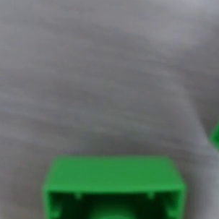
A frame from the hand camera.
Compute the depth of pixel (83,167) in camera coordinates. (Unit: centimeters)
Pixel (83,167) sits about 7.4 cm away.

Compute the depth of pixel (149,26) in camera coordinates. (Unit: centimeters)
Pixel (149,26) sits about 7.9 cm away.

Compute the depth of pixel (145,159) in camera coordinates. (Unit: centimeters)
Pixel (145,159) sits about 7.9 cm away.

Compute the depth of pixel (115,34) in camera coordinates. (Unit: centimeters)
Pixel (115,34) sits about 7.9 cm away.

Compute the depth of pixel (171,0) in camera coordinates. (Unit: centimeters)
Pixel (171,0) sits about 7.7 cm away.

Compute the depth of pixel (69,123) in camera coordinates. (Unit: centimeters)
Pixel (69,123) sits about 8.4 cm away.

